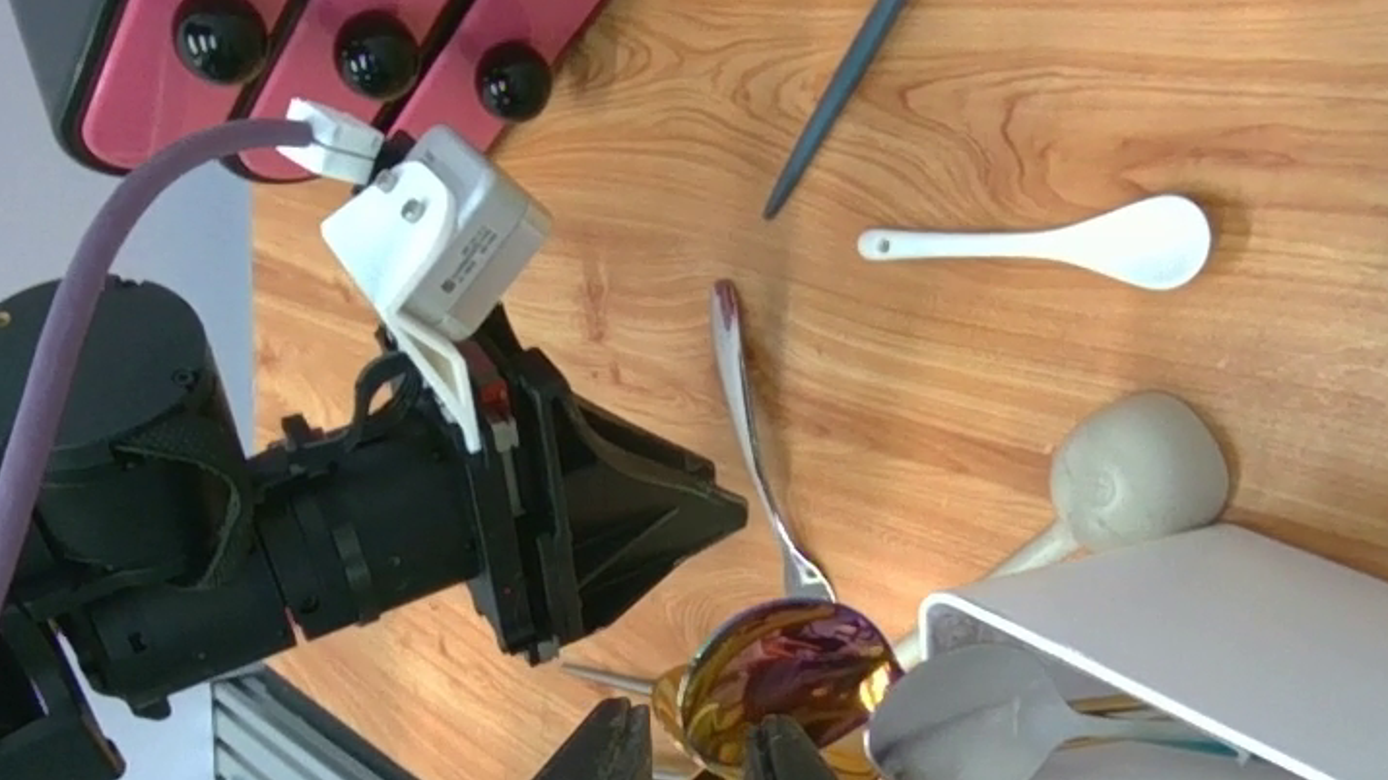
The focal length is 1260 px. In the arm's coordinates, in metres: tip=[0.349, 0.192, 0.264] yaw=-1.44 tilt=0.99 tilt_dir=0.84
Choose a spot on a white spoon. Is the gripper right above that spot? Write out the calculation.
White spoon: at (1138, 245)
Going straight down, the gripper lands at: (1385, 511)
Gap right in the image ≈ -0.066 m
Gap up in the image ≈ 0.070 m
Image right, in the arm's axes = (cos(yaw), sin(yaw)) = (cos(-1.44), sin(-1.44)) = (0.130, -0.991)
Image up, in the arm's axes = (-sin(yaw), cos(yaw)) = (0.991, 0.130)
Move = gap right × image right + gap up × image up = -0.066 × (0.130, -0.991) + 0.070 × (0.991, 0.130) = (0.061, 0.075) m
New position = tip + move = (0.349, 0.192) + (0.061, 0.075) = (0.410, 0.267) m
Length of the move = √(0.061² + 0.075²) = 0.097 m
Lined up (within 0.02 m)? 0.097 ≥ 0.02, so no
